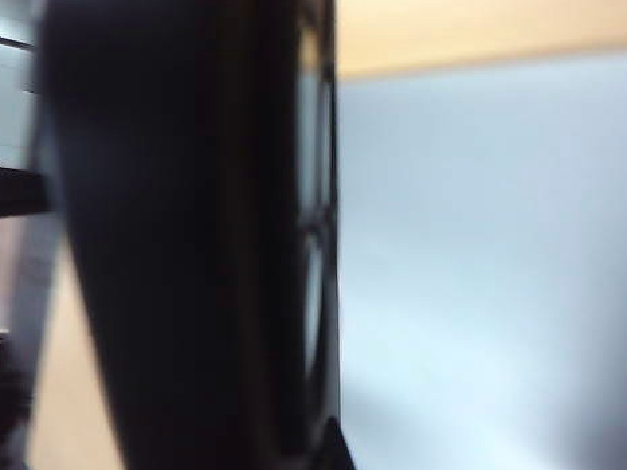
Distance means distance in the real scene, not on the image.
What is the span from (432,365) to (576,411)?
2.32 inches

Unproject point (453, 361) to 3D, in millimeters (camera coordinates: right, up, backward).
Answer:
(50, -46, -220)

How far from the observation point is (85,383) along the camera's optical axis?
2.077ft

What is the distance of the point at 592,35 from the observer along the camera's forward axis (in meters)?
0.207

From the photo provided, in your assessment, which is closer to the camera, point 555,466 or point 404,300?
point 555,466

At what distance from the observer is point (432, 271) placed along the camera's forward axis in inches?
9.12

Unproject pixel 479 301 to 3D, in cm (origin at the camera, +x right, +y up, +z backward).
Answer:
(5.8, -2.3, -21.2)

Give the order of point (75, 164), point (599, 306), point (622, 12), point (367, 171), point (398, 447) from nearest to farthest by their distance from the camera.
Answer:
point (75, 164) < point (599, 306) < point (622, 12) < point (398, 447) < point (367, 171)

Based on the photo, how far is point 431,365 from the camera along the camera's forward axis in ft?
0.749

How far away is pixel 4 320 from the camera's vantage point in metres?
4.340

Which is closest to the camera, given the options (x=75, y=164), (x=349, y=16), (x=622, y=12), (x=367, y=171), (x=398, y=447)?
(x=75, y=164)

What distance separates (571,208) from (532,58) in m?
0.073

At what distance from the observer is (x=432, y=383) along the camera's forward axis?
22.7 cm

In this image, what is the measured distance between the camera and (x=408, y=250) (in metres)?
0.243

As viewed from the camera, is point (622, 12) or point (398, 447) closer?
point (622, 12)

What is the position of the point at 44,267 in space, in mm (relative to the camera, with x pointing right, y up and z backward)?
(-1593, -192, -3774)

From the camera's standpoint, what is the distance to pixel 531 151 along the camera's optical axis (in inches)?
7.85

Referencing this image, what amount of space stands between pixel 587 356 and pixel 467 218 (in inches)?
2.52

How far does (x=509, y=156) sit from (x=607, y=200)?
0.040 meters

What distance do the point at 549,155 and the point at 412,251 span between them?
2.72 inches

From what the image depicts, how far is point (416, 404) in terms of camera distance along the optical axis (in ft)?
0.763

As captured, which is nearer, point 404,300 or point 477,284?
point 477,284

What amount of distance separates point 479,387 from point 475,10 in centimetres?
15.5
